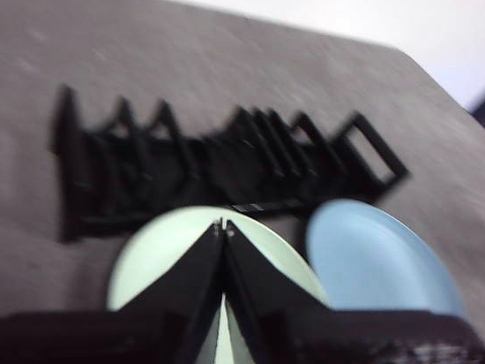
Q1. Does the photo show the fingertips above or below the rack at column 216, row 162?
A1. below

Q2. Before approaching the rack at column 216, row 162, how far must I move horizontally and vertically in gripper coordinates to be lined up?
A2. left by 7 mm, down by 102 mm

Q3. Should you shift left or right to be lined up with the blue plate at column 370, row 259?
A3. right

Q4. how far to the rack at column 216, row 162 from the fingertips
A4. ~335 mm

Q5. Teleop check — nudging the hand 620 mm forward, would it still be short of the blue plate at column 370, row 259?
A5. no

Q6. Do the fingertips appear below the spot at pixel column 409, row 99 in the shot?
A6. yes

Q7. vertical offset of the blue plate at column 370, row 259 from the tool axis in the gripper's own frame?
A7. down by 212 mm

